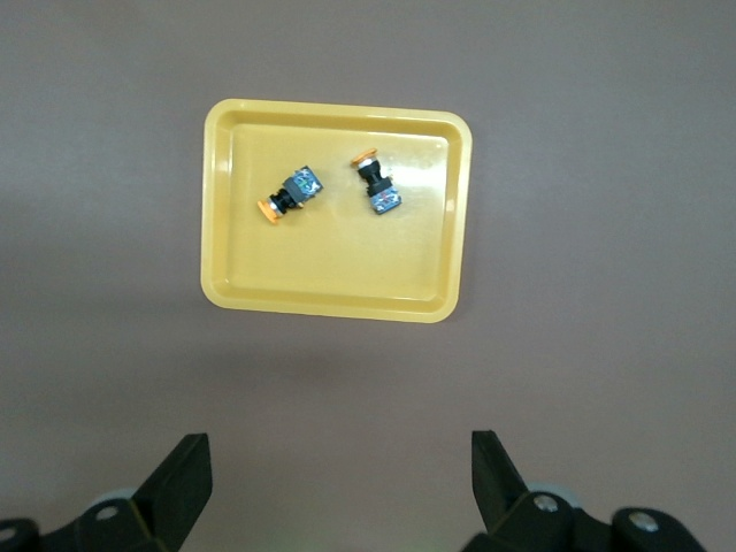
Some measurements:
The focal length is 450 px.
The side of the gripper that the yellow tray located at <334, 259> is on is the left.
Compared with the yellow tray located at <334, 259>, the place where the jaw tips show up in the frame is lower.
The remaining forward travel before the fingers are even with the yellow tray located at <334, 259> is 0.438 m.
